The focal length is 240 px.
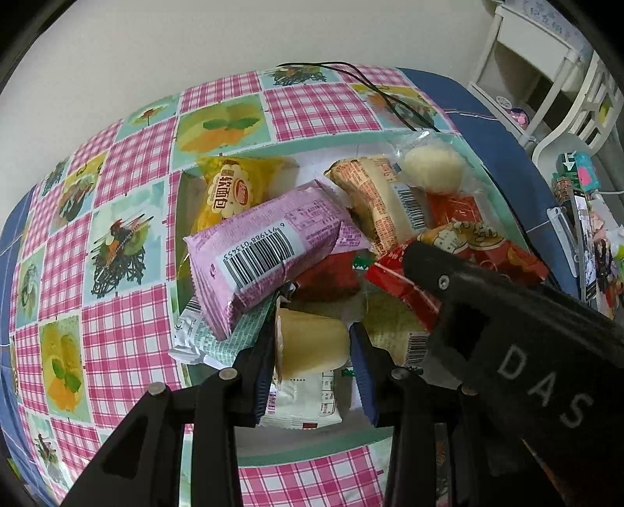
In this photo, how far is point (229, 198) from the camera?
0.14 m

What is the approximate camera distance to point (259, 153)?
191 millimetres

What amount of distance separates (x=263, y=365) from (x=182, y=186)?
166 millimetres

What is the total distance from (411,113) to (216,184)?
274 mm

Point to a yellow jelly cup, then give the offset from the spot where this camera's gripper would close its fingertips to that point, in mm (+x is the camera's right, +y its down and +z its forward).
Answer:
(312, 343), offset (1, 0, -25)

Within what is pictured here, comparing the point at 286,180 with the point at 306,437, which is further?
the point at 286,180

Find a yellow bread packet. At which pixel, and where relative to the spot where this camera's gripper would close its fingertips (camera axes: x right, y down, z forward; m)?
[230,187], offset (-0.052, -0.087, 0.015)

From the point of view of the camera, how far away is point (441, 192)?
179 millimetres

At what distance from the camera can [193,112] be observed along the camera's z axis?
0.818 ft

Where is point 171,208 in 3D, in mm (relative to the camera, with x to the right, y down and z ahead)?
(-136, -58, 200)

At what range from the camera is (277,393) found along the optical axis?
0.424ft

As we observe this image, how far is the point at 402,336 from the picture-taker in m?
0.14

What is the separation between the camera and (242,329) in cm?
11.5

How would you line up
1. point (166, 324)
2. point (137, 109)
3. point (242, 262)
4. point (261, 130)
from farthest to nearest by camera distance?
point (137, 109)
point (261, 130)
point (166, 324)
point (242, 262)

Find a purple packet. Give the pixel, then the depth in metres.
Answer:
(273, 242), 0.113 metres

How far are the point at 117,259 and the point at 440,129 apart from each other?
0.41m

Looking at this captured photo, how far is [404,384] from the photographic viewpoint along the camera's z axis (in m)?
0.07

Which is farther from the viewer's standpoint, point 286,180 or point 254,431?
point 286,180

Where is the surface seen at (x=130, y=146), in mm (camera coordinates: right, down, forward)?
(-252, -170, 232)

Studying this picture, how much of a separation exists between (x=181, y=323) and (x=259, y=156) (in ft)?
0.49
